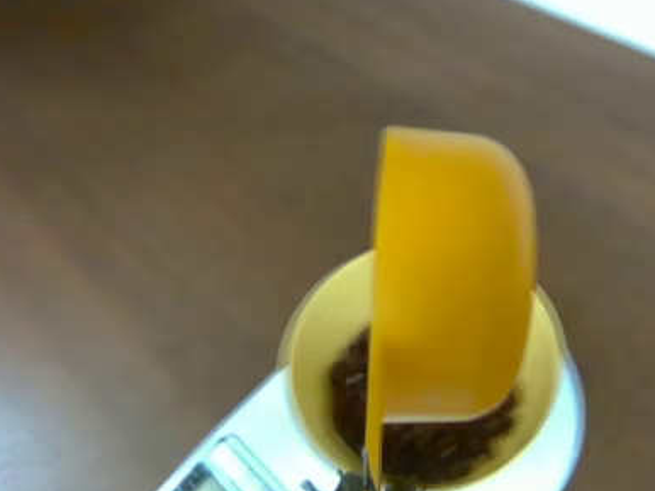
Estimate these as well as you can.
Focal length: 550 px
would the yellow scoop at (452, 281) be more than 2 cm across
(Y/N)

Y.

